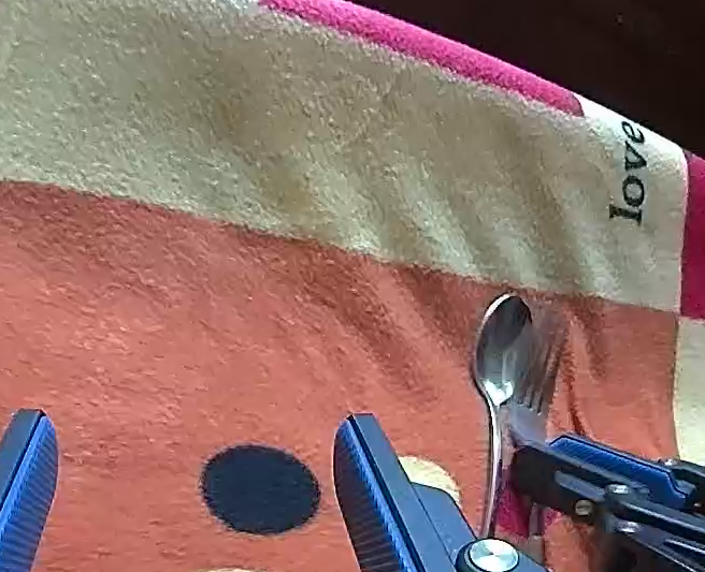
pixel (6, 214) camera range (cm) = 18.7
camera-to-pixel (532, 27) distance (cm) = 96.4
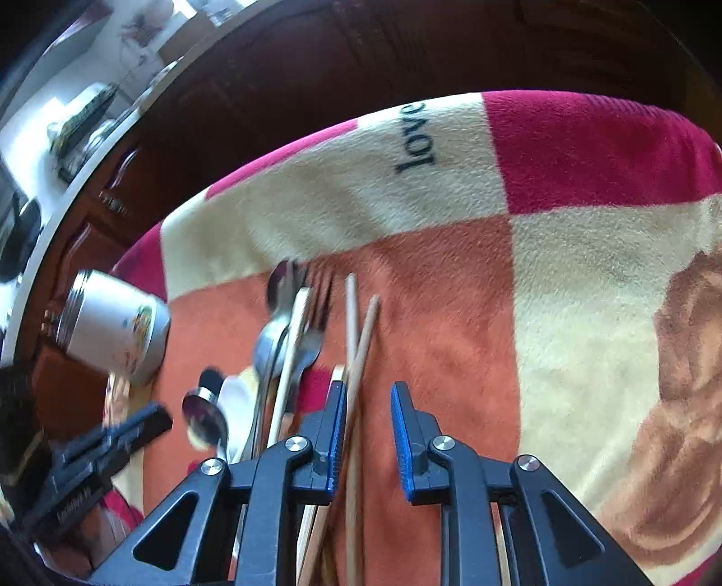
pixel (522, 391) camera range (cm) = 11.4
camera-to-pixel (296, 239) distance (cm) = 18.6
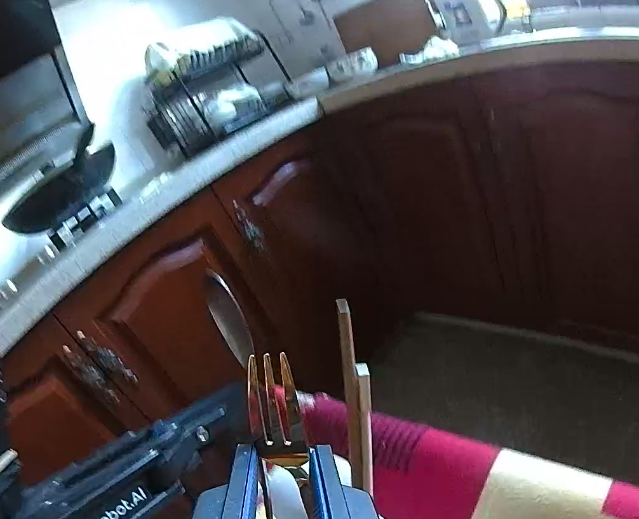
pixel (124, 184) camera range (cm) = 116.4
camera-to-pixel (9, 323) distance (cm) = 48.7
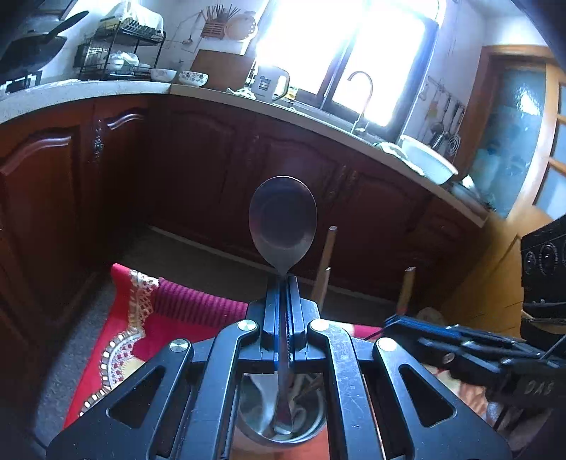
pixel (443, 141) camera range (cm) = 101.7
camera-to-pixel (417, 92) distance (cm) = 102.1
